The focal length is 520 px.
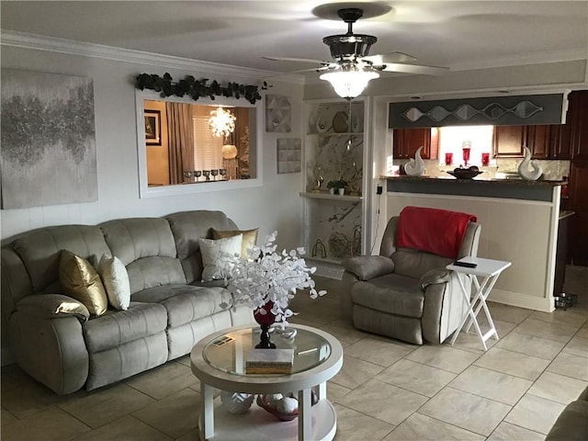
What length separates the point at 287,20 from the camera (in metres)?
3.23

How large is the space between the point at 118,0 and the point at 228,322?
2479 mm

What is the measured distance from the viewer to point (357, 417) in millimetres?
3076

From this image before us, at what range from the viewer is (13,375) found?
144 inches

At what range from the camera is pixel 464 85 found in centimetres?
504

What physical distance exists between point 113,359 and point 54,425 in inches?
20.5

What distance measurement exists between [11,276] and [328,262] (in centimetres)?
361

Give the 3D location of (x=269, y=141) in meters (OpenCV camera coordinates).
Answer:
(-0.28, -0.89, 5.86)

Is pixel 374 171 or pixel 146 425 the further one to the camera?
pixel 374 171

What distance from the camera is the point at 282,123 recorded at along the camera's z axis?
5.97 metres

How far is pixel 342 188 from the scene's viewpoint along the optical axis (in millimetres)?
6125

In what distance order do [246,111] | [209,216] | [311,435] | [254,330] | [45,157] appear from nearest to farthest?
[311,435] → [254,330] → [45,157] → [209,216] → [246,111]

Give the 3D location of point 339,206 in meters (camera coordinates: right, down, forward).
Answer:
(0.56, -0.17, 6.33)

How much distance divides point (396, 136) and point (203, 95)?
3.49 m

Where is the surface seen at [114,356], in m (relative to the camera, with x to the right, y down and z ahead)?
(-1.18, 0.89, 3.39)

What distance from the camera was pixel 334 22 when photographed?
3.25m

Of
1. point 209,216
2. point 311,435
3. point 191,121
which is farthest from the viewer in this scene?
point 191,121

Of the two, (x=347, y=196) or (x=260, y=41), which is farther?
(x=347, y=196)

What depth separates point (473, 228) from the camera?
441 centimetres

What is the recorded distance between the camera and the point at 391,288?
14.2 feet

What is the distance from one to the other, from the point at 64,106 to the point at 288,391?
112 inches

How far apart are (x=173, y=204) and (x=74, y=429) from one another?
7.95 feet

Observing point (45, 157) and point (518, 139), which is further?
point (518, 139)
